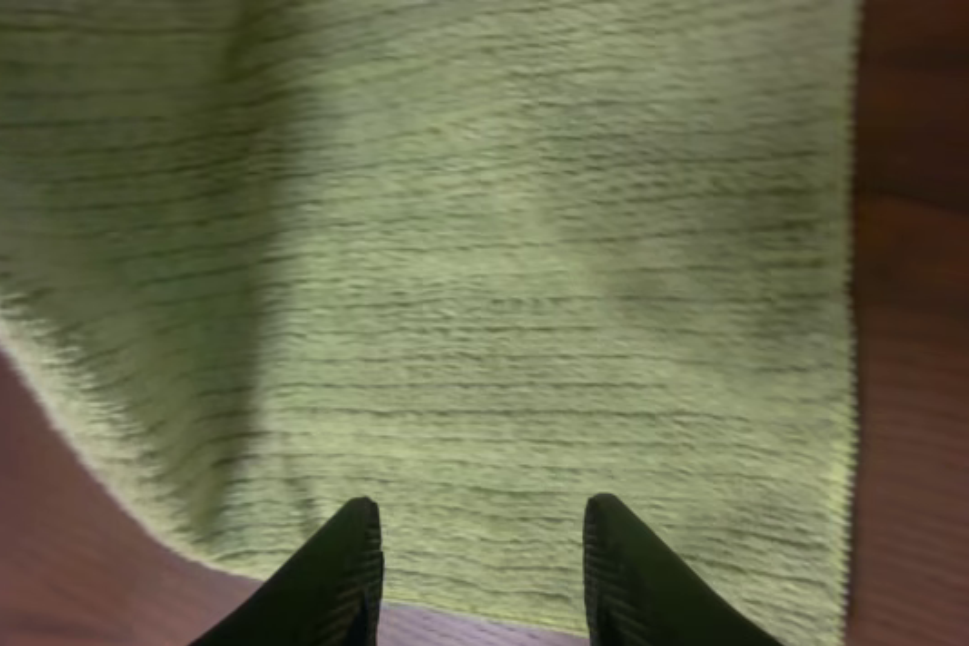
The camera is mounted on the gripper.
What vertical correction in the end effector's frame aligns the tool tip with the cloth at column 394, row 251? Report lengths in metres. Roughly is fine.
It's 0.02 m up.
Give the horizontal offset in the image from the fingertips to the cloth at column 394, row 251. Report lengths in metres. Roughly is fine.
Something like 0.02 m to the left.
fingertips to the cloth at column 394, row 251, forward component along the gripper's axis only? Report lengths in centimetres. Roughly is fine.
8 cm more.
